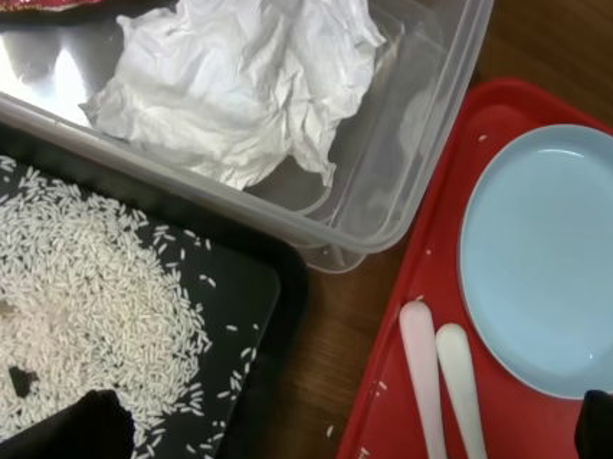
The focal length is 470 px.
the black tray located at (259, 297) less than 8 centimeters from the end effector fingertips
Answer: Nope
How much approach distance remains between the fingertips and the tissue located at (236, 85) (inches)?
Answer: 7.0 inches
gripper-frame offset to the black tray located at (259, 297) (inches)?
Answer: Left by 2.2 inches; down by 2.8 inches; forward by 6.4 inches
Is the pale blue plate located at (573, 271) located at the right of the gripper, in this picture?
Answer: Yep
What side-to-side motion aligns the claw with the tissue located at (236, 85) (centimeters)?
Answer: Left by 5.9 centimeters
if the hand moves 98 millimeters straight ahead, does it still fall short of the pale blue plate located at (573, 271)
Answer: Yep
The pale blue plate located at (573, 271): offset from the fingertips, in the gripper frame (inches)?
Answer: Right by 6.2 inches; down by 3.4 inches; forward by 8.7 inches
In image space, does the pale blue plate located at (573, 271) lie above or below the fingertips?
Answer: Above
